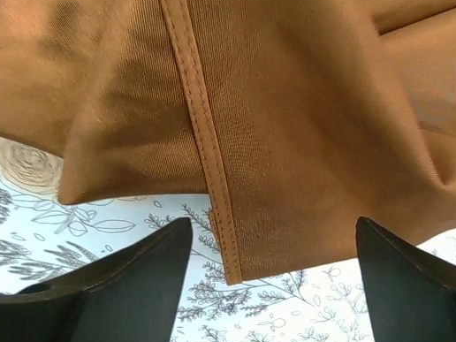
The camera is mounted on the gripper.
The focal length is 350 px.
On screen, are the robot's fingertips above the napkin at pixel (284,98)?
No.
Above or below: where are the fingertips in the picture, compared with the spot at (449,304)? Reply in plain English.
In the picture, the fingertips are above the spot at (449,304).
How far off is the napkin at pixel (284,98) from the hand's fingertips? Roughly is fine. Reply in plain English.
The napkin at pixel (284,98) is 5 centimetres away.
